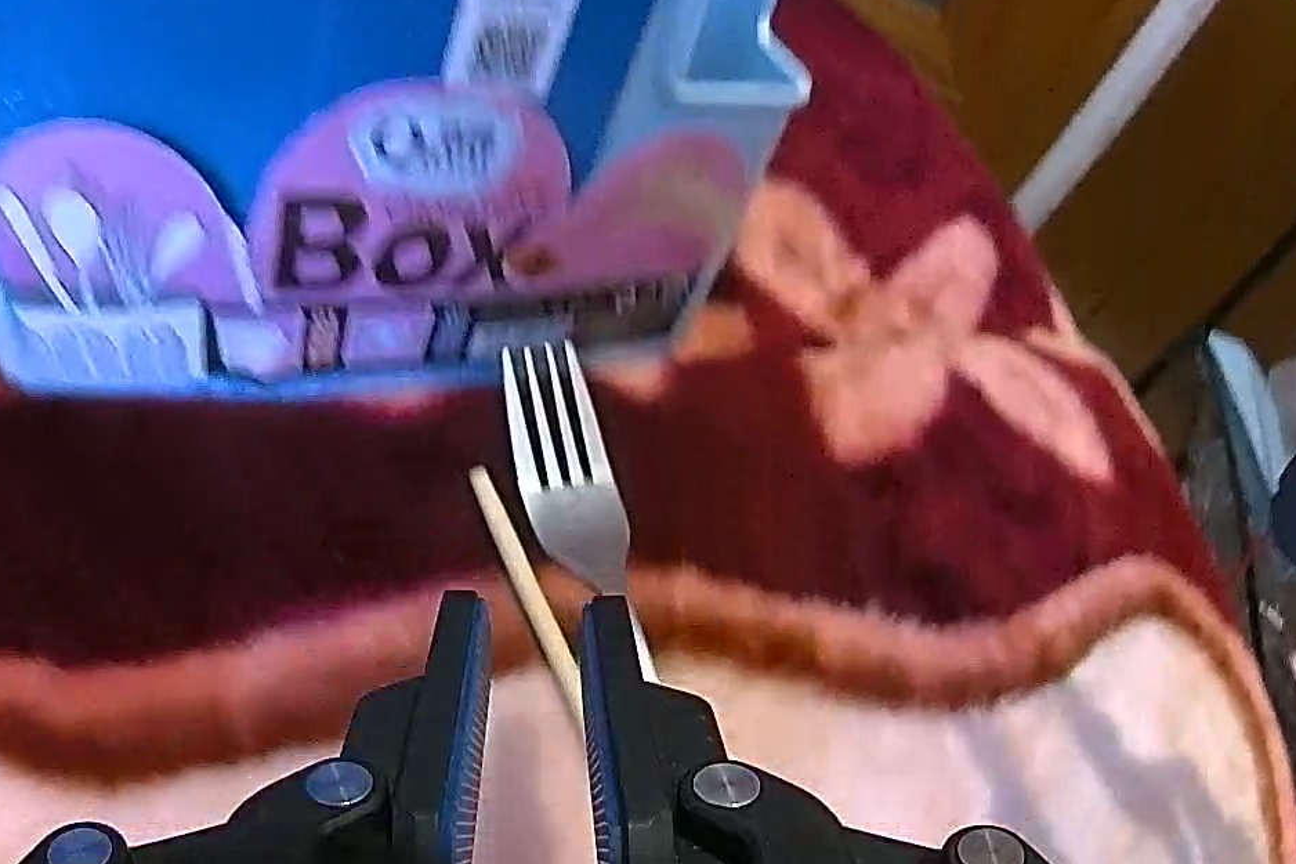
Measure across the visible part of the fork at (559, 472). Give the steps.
Actual size ≈ 2.3 cm
Edges: (518, 486), (608, 458)
Apparent size = √((608 - 518)² + (486 - 458)²) = 94 px
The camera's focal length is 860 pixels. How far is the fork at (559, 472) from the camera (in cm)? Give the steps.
Distance from the camera = focal length · actual size / apparent size = 860 · 2.3 / 94 = 21.0 cm
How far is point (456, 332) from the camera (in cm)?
19.4
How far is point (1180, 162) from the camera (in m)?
1.030
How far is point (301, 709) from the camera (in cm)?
15.1
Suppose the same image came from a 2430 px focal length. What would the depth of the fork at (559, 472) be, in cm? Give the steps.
Distance from the camera = focal length · actual size / apparent size = 2430 · 2.3 / 94 = 59.5 cm
